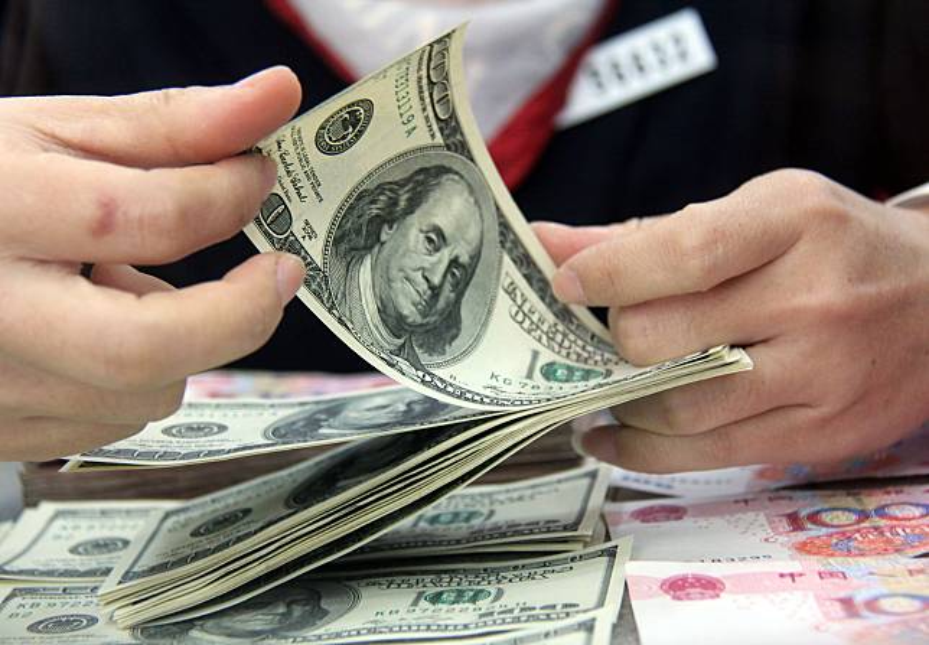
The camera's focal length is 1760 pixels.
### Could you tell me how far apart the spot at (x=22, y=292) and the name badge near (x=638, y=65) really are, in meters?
0.296m.

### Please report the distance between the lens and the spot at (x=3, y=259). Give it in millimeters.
296mm.

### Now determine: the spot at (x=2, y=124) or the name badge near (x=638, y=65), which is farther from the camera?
The name badge near (x=638, y=65).

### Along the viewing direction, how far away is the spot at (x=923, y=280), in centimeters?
36.3cm.

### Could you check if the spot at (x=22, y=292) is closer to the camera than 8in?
No.

